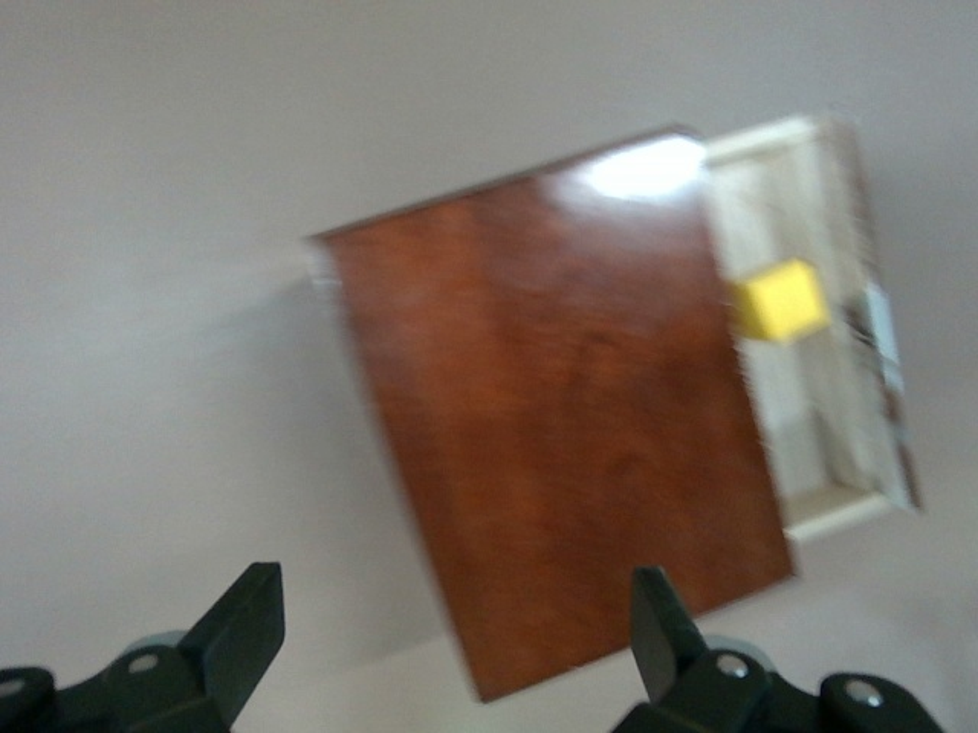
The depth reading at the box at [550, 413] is 39.9 cm.
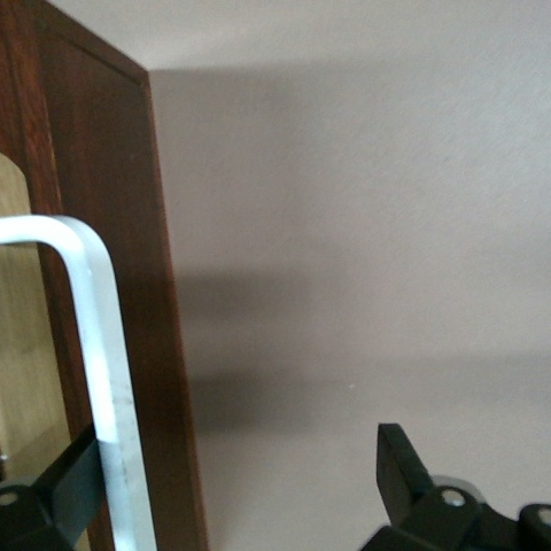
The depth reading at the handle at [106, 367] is 12.8 cm.
